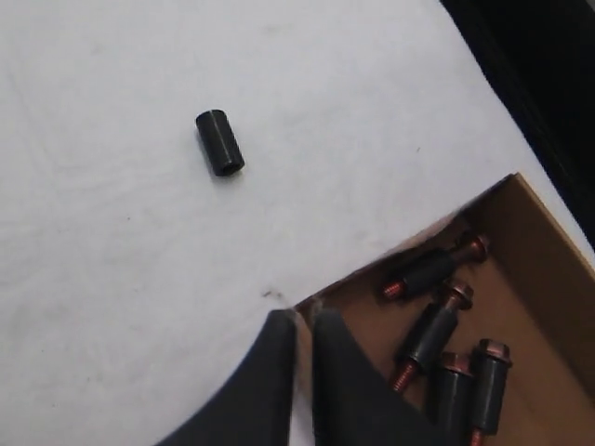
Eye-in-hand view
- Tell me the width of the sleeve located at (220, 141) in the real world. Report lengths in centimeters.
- About 1.7 centimeters, judging by the image.
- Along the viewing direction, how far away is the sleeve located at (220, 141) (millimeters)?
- Depth: 223 millimeters.
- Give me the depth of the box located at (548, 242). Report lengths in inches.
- Maybe 9.0 inches.
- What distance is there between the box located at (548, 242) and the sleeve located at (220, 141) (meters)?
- Around 0.170 meters.
